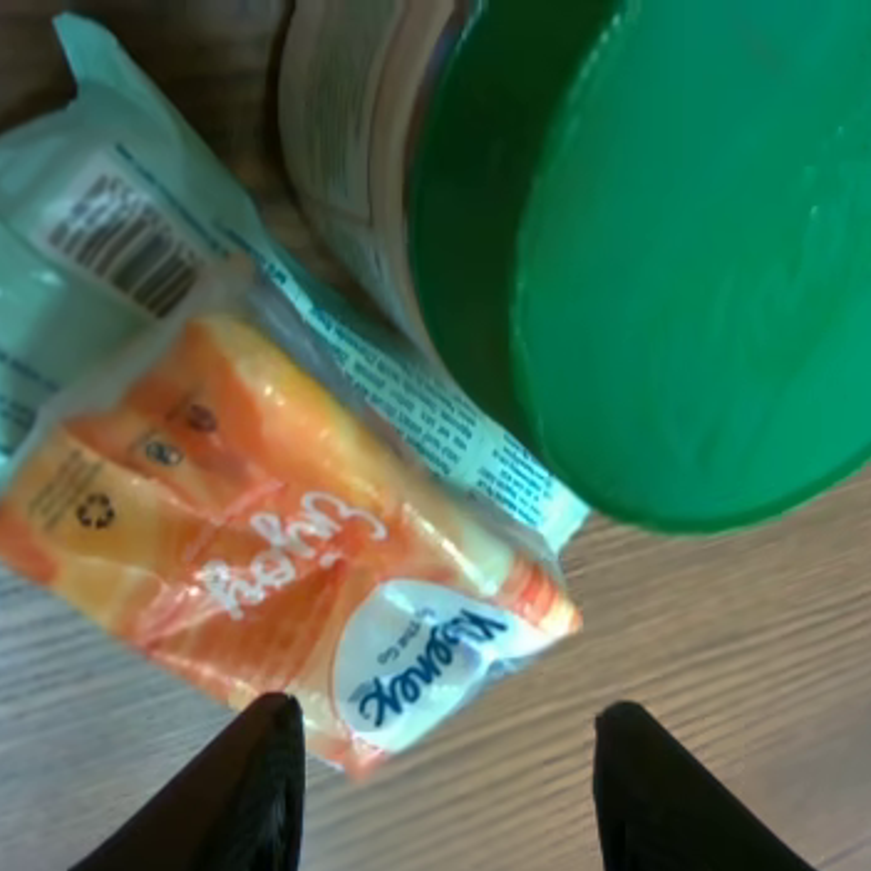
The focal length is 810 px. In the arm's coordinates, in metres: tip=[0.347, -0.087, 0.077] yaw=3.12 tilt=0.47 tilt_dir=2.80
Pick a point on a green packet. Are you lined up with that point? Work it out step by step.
Green packet: pixel (48, 251)
Spot straight below the gripper: (369, 585)
Gap right in the picture ≈ -0.031 m
Gap up in the picture ≈ 0.043 m
Picture right, in the arm's axes = (cos(yaw), sin(yaw)) = (cos(3.12), sin(3.12)) = (-1.000, 0.022)
Picture up, in the arm's axes = (-sin(yaw), cos(yaw)) = (-0.022, -1.000)
Move = gap right · picture right + gap up · picture up = -0.031 · (-1.000, 0.022) + 0.043 · (-0.022, -1.000) = (0.030, -0.044) m
Target = tip + move = (0.347, -0.087) + (0.030, -0.044) = (0.377, -0.131) m
Distance to move = √(0.030² + (-0.044)²) = 0.053 m
Lined up (within 0.02 m)? 0.053 ≥ 0.02, so no
